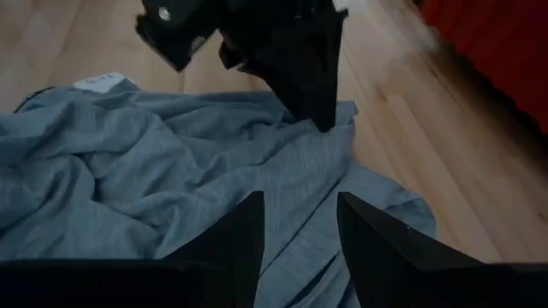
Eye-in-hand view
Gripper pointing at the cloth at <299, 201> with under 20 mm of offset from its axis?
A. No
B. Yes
A. No
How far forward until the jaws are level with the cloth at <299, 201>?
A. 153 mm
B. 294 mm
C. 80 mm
C. 80 mm
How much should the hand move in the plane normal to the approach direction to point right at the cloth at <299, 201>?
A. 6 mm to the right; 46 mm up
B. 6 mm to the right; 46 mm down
B. 6 mm to the right; 46 mm down
